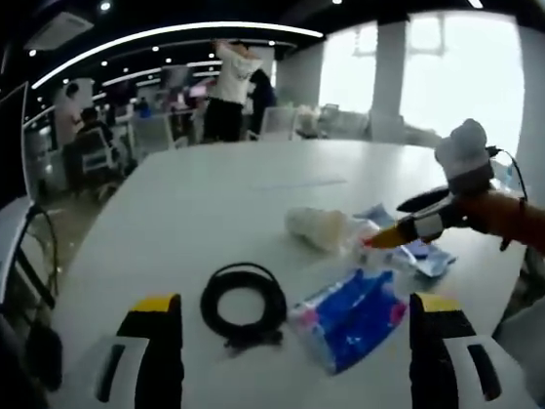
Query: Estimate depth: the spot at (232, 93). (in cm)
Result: 168.8 centimeters
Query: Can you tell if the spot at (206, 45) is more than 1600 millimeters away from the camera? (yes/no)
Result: yes
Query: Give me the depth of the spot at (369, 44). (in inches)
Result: 94.1 inches
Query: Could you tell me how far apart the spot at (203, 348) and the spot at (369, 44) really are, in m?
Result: 3.941 meters
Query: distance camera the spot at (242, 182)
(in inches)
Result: 22.9 inches
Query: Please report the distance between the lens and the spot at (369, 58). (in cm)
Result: 250.6 centimeters
